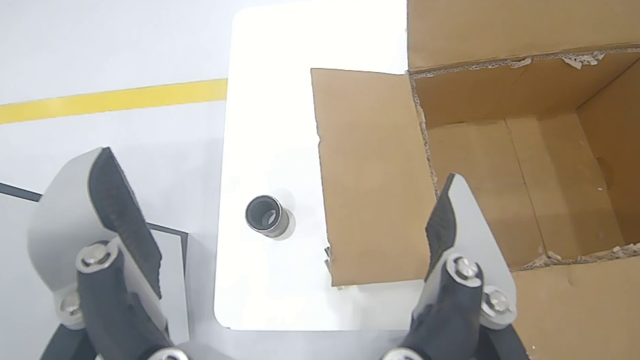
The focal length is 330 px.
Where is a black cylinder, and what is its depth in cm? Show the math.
Location: (267, 217)
Opposite edges: (255, 229), (280, 204)
Size in the image = sqrt((280 - 255)^2 + (229 - 204)^2) = 35 px
Real size: about 4.7 cm
Distance from the camera = focal length * real size / size in the image = 330 * 4.7 / 35 = 44.3 cm
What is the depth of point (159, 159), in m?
1.25
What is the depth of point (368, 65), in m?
0.58
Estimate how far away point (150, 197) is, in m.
1.20
